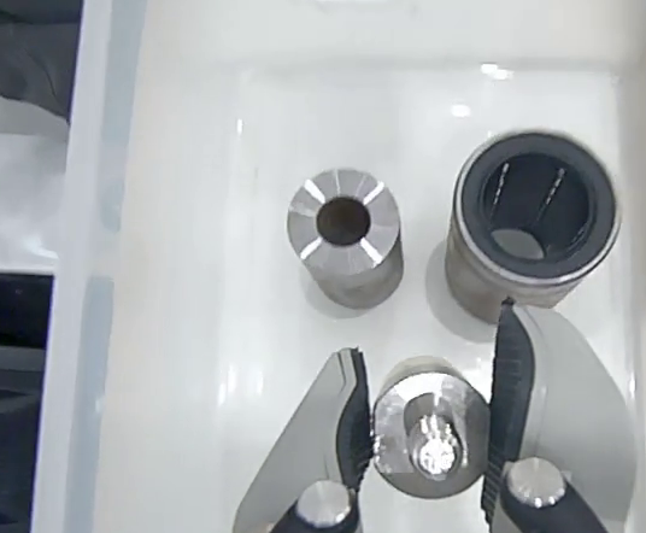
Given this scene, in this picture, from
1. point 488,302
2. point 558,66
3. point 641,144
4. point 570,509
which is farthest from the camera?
point 558,66

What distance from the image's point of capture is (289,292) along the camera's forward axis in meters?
0.25

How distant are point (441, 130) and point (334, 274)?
0.326 feet

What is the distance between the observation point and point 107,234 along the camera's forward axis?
0.17m

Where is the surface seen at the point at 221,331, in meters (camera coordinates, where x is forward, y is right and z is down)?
(0.250, -0.042, 0.027)

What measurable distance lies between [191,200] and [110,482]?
132mm

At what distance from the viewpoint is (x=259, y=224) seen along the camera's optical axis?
0.26 meters

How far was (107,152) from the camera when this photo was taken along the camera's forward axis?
17.3 centimetres

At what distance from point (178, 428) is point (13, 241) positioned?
367 millimetres

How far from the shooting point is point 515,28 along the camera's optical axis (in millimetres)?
240

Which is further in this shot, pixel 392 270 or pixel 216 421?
pixel 216 421

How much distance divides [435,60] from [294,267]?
0.362 feet

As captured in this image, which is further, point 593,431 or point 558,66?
point 558,66

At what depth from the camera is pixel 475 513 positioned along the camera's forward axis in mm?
211

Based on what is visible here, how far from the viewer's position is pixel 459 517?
0.695 ft

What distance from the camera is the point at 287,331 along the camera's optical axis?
9.65 inches

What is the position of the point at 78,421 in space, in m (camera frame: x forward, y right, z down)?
(0.151, -0.059, 0.038)

